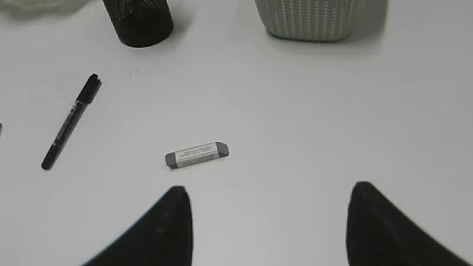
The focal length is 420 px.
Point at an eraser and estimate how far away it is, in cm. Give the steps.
Position in the image: (203, 153)
Opposite edges: (166, 162), (227, 147)
Size in pixels = sqrt((227 - 166)**2 + (162 - 147)**2) = 63 px
True size ~ 6.4 cm
Distance from the camera = focal length * true size / size in pixels = 420 * 6.4 / 63 = 42.7 cm
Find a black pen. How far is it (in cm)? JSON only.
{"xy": [88, 93], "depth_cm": 50.8}
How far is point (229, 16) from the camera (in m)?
0.598
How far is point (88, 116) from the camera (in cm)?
49.2
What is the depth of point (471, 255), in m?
0.357
